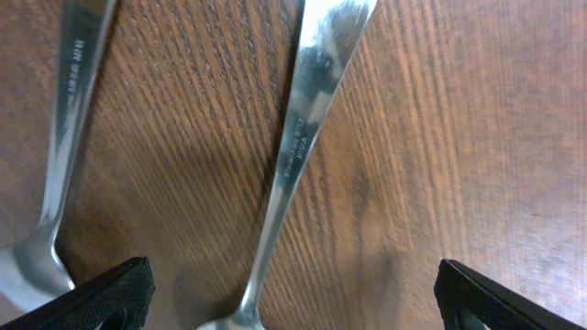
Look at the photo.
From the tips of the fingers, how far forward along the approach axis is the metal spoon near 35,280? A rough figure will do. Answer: It's 3 centimeters.
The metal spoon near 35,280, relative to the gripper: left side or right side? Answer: Hmm, left.
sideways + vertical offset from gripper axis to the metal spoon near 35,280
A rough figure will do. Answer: The gripper should go 12 centimeters to the left and 3 centimeters down.
